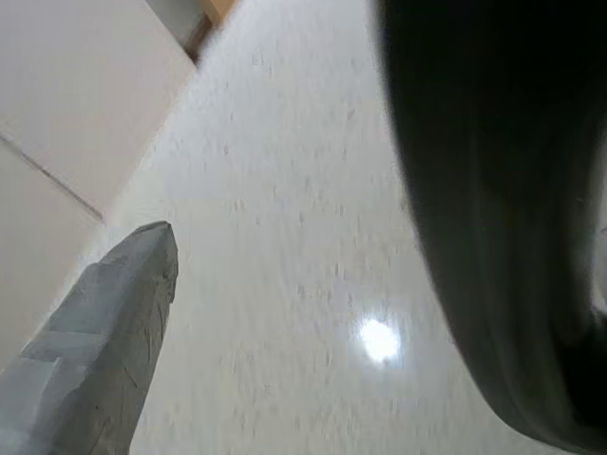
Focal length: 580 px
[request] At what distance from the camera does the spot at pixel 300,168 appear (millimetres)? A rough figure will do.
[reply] 343 millimeters.
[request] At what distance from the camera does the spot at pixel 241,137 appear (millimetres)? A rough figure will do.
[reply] 383 millimeters.
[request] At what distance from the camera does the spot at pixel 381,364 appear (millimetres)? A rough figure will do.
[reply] 252 millimeters.
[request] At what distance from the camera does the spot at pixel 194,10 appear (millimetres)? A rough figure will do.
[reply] 2244 millimeters.
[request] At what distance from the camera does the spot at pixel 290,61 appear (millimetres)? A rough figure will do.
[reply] 405 millimeters.
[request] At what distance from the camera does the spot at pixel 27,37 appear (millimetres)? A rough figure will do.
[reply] 1471 millimeters.
